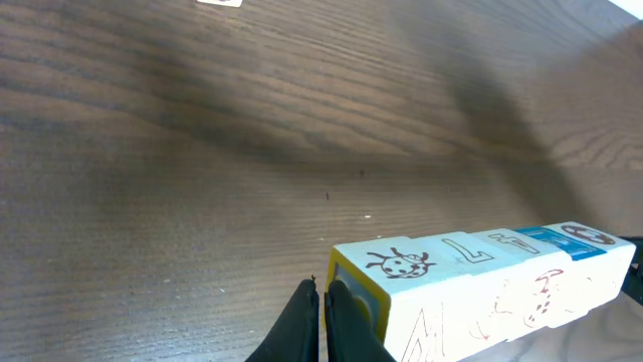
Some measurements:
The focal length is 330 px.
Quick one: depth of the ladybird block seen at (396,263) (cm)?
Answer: Estimated at 10.2 centimeters.
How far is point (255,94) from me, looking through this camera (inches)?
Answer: Depth: 9.1 inches.
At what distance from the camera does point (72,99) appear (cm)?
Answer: It's 17.7 centimeters away.
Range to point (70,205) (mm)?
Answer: Maybe 167 millimeters.
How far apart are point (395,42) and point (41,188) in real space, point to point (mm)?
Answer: It's about 293 millimeters.
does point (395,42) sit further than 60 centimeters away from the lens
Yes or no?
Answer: no
